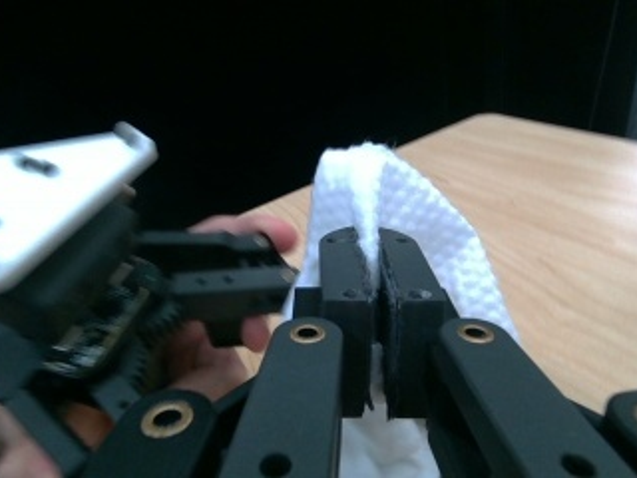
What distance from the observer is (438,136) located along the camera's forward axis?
589mm

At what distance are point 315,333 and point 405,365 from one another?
18mm

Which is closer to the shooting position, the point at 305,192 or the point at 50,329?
the point at 50,329

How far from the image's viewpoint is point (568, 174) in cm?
43.8

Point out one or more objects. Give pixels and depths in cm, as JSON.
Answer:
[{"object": "wipe", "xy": [387, 204], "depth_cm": 10.7}]

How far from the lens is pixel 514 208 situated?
0.407 meters

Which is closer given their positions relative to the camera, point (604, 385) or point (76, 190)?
point (76, 190)

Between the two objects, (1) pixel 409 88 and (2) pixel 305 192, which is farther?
(1) pixel 409 88

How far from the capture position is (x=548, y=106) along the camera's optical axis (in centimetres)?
128.7

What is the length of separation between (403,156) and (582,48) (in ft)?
3.132

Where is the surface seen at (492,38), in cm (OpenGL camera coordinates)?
(53.1, 60.9, -129.6)

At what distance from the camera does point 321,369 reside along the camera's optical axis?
0.061 meters

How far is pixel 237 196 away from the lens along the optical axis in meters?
1.097

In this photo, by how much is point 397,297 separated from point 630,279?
307mm

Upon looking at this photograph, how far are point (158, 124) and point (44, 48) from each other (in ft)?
0.773

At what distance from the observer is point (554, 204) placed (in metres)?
0.397

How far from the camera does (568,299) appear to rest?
29.7 cm

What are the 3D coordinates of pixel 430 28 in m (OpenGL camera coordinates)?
(0.331, 0.616, -1.256)
